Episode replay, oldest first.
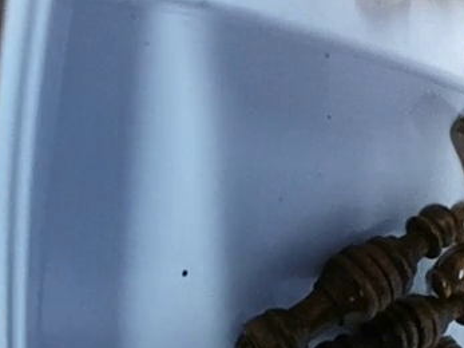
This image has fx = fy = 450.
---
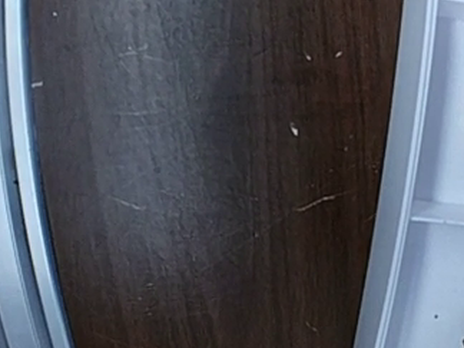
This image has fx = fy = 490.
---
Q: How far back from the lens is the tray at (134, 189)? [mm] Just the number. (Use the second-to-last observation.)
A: 86
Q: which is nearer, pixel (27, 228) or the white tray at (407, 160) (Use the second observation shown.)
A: white tray at (407, 160)
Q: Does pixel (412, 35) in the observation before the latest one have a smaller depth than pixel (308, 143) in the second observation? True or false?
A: true
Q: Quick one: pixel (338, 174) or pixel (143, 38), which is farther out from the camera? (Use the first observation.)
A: pixel (338, 174)
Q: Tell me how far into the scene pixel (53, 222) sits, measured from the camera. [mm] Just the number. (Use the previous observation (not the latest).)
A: 83
